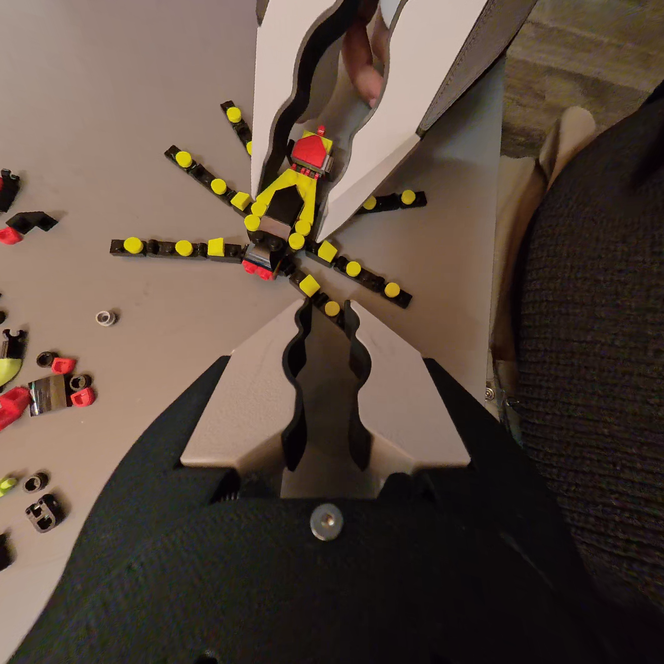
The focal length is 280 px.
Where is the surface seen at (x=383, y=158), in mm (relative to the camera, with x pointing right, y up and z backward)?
(22, 74, -118)

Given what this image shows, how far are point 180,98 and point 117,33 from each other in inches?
2.43

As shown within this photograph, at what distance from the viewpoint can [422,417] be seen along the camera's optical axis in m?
0.07

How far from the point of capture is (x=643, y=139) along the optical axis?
17.0 cm

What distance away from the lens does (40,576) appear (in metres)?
0.12

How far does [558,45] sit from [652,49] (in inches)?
18.04

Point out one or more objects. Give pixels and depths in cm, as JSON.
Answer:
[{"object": "dark knit garment", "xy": [592, 323], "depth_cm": 13.5}, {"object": "Lego spider", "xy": [284, 208], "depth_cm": 14.0}]

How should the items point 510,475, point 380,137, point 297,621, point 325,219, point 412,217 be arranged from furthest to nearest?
point 412,217
point 325,219
point 380,137
point 510,475
point 297,621

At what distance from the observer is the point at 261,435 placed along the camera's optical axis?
69mm

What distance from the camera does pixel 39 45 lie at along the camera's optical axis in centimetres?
16.9

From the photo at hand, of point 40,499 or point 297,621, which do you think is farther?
point 40,499

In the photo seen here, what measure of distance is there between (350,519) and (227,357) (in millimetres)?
65

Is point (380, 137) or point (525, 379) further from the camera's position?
point (525, 379)

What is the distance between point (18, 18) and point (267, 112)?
0.645 ft

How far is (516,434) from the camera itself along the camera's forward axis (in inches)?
6.96

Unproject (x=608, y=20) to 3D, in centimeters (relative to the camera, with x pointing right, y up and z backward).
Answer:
(125.6, 141.5, -126.6)

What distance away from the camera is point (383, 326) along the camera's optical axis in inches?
4.41

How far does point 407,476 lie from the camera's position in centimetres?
6.0
